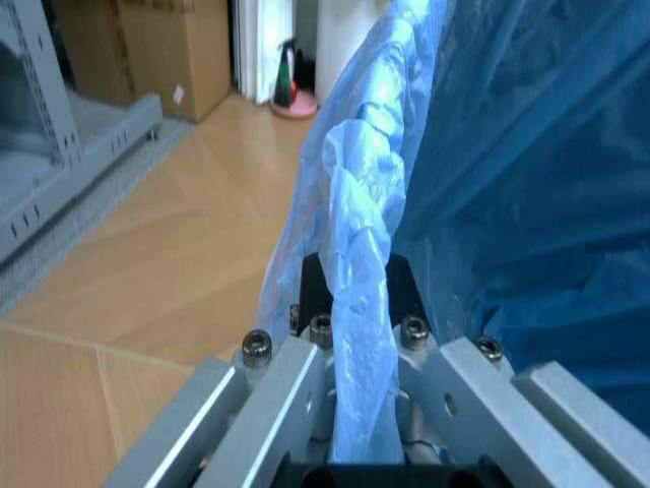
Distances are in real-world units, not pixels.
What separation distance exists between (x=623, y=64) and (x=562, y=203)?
62mm

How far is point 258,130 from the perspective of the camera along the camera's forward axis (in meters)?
1.299

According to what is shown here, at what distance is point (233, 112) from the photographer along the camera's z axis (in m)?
1.401

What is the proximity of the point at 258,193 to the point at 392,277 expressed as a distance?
3.022ft

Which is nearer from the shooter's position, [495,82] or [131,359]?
[495,82]

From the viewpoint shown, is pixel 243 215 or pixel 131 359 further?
pixel 243 215

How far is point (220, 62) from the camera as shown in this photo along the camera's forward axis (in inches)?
55.56

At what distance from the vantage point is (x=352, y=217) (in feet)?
0.310

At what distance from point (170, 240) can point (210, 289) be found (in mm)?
183

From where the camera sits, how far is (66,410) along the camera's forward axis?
52.7 cm

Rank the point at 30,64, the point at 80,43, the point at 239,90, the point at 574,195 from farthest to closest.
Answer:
the point at 239,90 > the point at 80,43 > the point at 30,64 > the point at 574,195

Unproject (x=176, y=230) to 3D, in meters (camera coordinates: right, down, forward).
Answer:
(-0.378, -0.029, 0.851)

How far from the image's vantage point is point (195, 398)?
0.258ft

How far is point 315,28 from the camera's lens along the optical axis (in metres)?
1.763

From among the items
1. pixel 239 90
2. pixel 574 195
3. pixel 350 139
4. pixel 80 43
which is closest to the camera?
pixel 350 139

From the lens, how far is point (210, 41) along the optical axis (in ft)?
4.282

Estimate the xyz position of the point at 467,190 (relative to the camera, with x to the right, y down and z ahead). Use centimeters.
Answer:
(9.6, -2.7, 21.6)

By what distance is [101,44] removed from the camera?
3.982ft

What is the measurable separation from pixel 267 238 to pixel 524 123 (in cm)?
72.7

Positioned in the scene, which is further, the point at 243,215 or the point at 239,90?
the point at 239,90

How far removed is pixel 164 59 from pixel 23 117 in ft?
1.663

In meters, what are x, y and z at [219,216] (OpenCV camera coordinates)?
(-0.282, -0.060, 0.909)

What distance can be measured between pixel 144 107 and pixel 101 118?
11.20 inches
